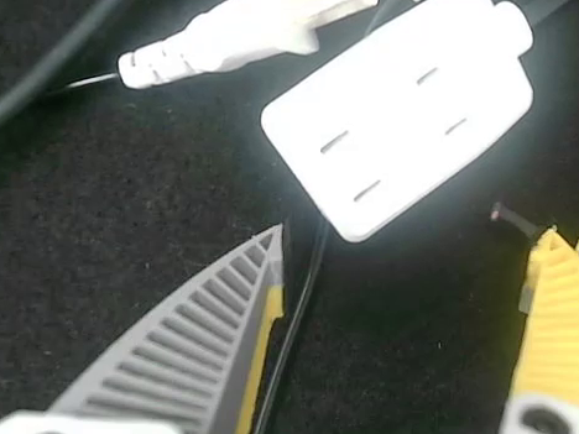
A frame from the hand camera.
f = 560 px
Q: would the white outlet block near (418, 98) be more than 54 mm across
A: no
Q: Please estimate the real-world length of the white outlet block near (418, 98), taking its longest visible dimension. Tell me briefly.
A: Around 55 mm, longest side.
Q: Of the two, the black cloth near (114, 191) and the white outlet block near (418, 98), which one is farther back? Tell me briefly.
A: The black cloth, by depth.
